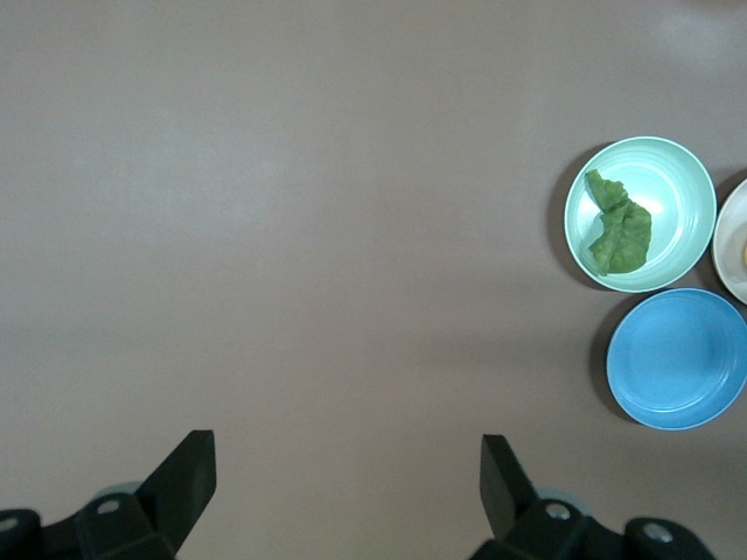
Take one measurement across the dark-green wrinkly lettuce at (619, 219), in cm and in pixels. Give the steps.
True span ~ 11.7 cm
Opposite edges: (617, 182), (622, 272)
Span in pixels = sqrt((622 - 617)**2 + (272 - 182)**2) = 90 px
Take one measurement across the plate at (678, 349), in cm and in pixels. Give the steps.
True span ~ 19.3 cm
Opposite edges: (676, 289), (676, 428)
Span in pixels = 428 - 289 = 139 px
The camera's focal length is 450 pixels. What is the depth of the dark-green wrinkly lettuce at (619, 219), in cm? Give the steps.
Distance from the camera = focal length * true span / span in pixels = 450 * 11.7 / 90 = 58.5 cm
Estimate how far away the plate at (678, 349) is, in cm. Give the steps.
Distance from the camera = focal length * true span / span in pixels = 450 * 19.3 / 139 = 62.5 cm
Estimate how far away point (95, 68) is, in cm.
55.8
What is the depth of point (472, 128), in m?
0.579
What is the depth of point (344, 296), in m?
0.604
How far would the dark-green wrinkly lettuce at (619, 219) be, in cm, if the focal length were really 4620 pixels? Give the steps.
Distance from the camera = focal length * true span / span in pixels = 4620 * 11.7 / 90 = 600.6 cm
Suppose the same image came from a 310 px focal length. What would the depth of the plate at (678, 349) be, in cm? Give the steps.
Distance from the camera = focal length * true span / span in pixels = 310 * 19.3 / 139 = 43.0 cm
